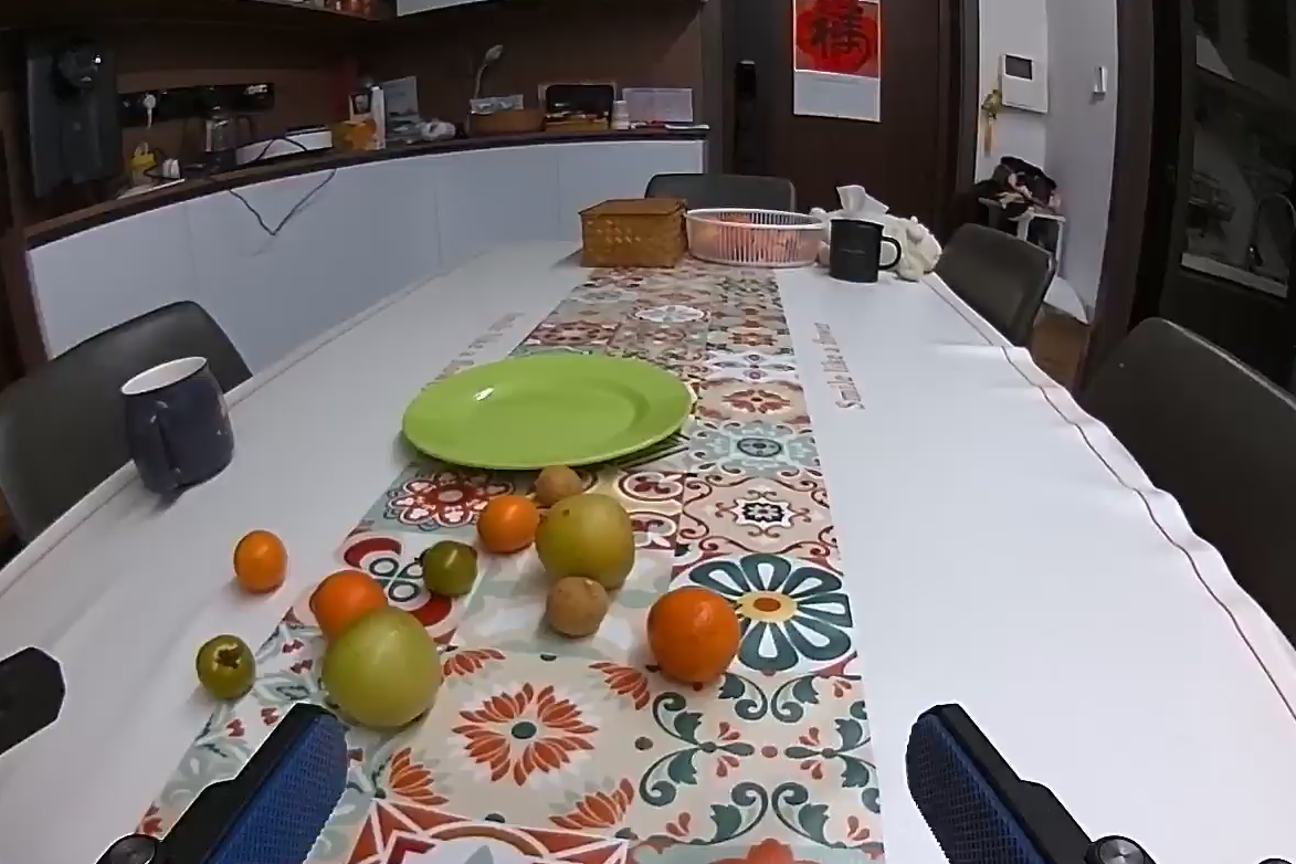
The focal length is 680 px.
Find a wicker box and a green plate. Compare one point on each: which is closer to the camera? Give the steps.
Wicker box: at (620, 231), depth: about 105.0 cm
Green plate: at (528, 410), depth: about 54.0 cm
Depths: 54.0 < 105.0
Answer: green plate
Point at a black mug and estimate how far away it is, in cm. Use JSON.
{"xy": [853, 251], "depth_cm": 98.3}
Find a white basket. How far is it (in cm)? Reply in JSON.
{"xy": [725, 235], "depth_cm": 107.3}
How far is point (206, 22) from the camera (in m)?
1.242
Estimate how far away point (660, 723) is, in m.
0.268
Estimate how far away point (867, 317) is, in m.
0.810
